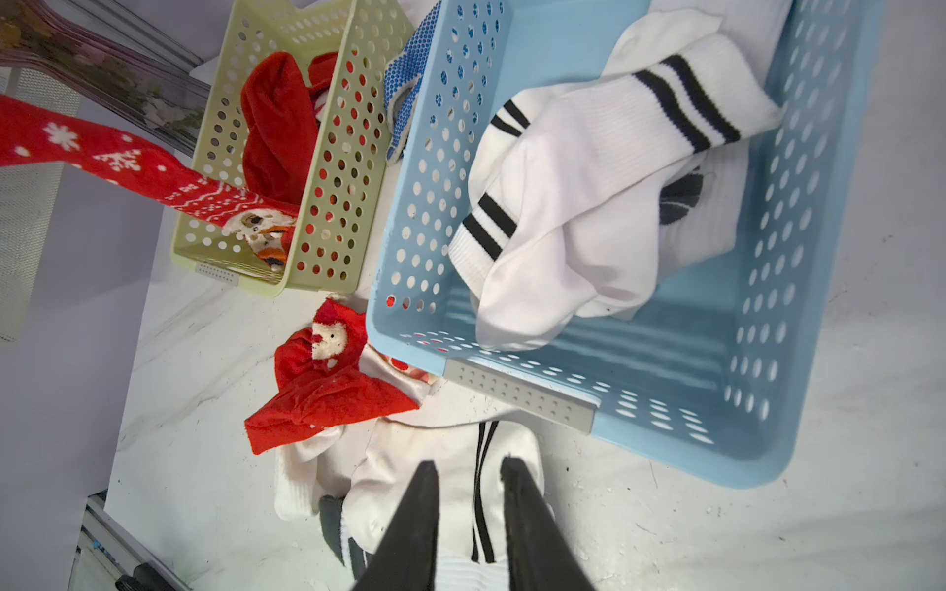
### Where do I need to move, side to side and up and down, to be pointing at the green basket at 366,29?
left 9.0 cm; up 14.7 cm

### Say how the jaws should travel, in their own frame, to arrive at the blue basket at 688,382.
right 13.3 cm; down 5.0 cm; forward 9.5 cm

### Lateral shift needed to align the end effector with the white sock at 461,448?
left 0.6 cm

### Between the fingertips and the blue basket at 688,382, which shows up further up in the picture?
the blue basket at 688,382

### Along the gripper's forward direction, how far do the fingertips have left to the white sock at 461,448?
approx. 11.8 cm

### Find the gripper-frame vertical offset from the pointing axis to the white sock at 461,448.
down 13.2 cm

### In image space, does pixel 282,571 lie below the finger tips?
yes

